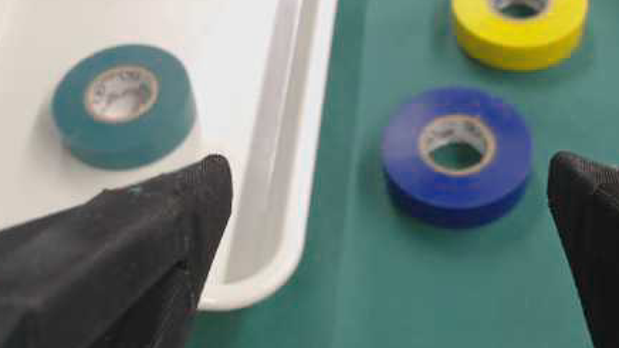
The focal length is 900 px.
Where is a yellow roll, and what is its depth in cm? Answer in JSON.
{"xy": [520, 6], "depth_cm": 52.5}
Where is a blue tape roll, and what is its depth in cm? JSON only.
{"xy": [447, 198], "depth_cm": 42.5}
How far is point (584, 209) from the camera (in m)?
0.144
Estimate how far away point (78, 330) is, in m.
0.102
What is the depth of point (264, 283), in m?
0.373
